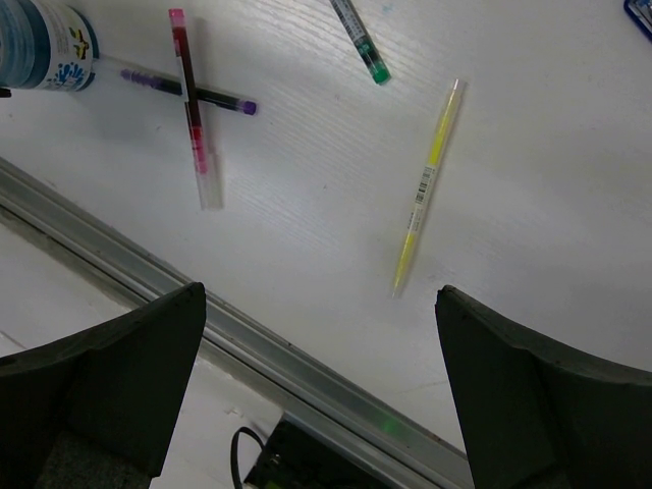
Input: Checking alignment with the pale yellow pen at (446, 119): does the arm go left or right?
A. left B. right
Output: B. right
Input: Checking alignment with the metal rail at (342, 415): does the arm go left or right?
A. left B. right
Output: B. right
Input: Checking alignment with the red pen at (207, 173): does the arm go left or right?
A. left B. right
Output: A. left
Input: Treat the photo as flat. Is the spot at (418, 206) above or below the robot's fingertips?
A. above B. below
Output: A. above
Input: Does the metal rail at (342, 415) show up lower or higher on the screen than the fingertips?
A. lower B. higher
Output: A. lower
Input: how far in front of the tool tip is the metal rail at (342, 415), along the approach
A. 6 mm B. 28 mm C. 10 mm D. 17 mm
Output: B. 28 mm
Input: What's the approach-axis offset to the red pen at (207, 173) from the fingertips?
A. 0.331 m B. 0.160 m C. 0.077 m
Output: B. 0.160 m
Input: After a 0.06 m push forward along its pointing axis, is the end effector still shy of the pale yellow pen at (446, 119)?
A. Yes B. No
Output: A. Yes
